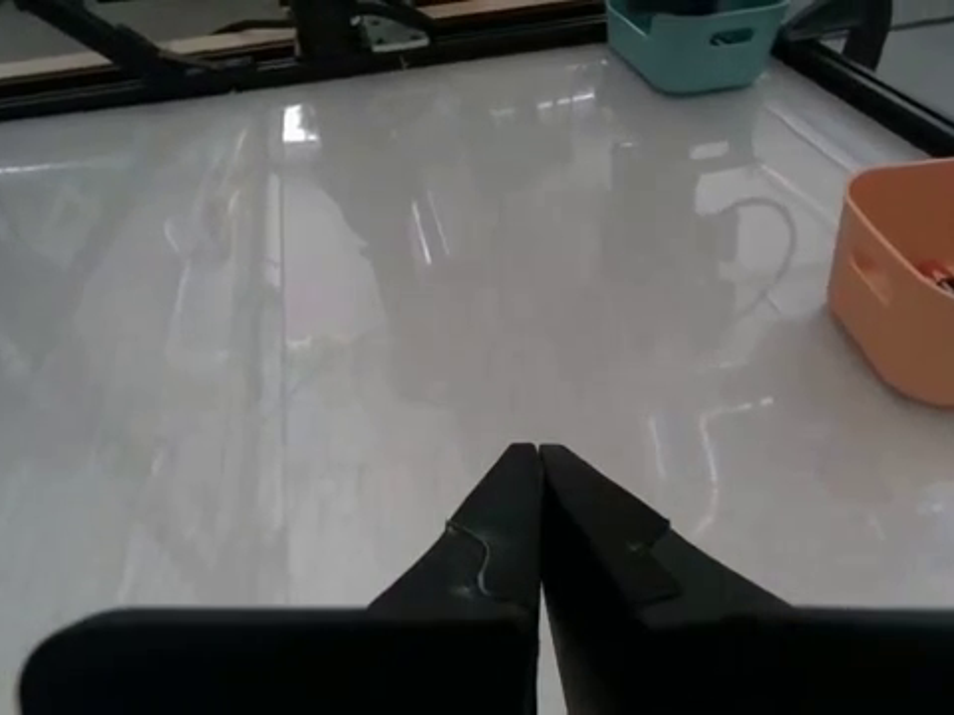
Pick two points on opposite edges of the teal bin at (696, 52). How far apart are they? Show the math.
Actual size ≈ 12.3 cm
Opposite edges: (613, 47), (770, 47)
Apparent size = 770 - 613 = 157 px
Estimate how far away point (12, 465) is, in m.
0.27
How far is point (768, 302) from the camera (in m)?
0.31
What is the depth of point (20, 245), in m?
0.39
